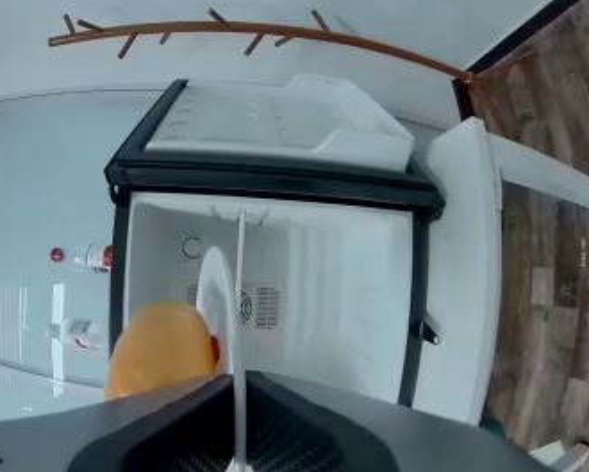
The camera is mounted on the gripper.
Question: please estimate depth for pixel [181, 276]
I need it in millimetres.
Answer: Pixel [181, 276] sits about 518 millimetres away.

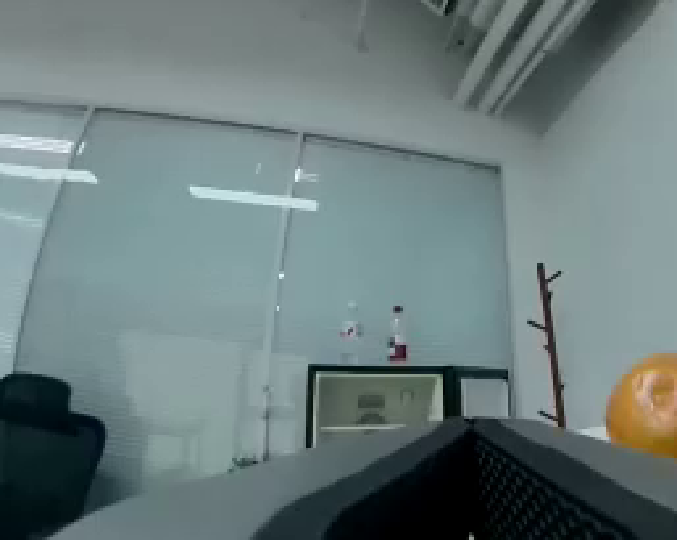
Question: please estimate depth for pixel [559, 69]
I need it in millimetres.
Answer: Pixel [559, 69] sits about 1837 millimetres away.

